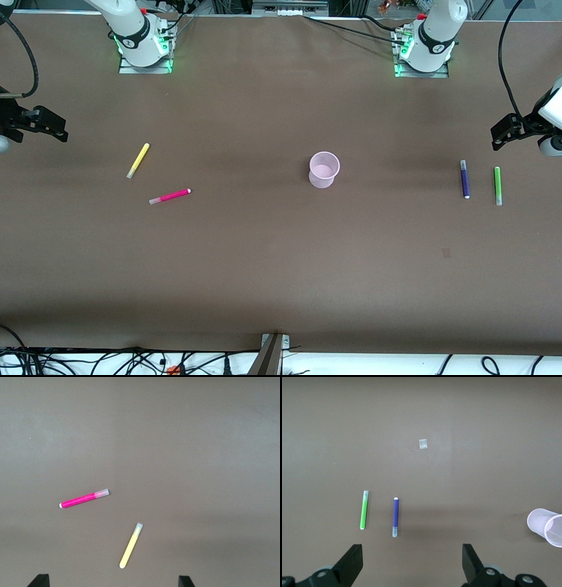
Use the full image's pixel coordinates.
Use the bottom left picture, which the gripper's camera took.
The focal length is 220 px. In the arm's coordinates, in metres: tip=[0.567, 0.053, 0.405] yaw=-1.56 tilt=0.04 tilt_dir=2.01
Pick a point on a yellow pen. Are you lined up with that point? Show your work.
Yellow pen: at (130, 545)
Going straight down, the gripper lands at: (130, 503)
Gap right in the picture ≈ -0.001 m
Gap up in the picture ≈ -0.114 m
Picture right, in the arm's axes = (cos(yaw), sin(yaw)) = (cos(-1.56), sin(-1.56)) = (0.011, -1.000)
Picture up, in the arm's axes = (-sin(yaw), cos(yaw)) = (1.000, 0.011)
Move = gap right · picture right + gap up · picture up = -0.001 · (0.011, -1.000) + (-0.114) · (1.000, 0.011) = (-0.114, 0.000) m
Goal = tip + move = (0.567, 0.053) + (-0.114, 0.000) = (0.453, 0.053) m
Distance to move = √((-0.114)² + 0.000²) = 0.114 m
Lined up (within 0.02 m)? 0.114 ≥ 0.02, so no
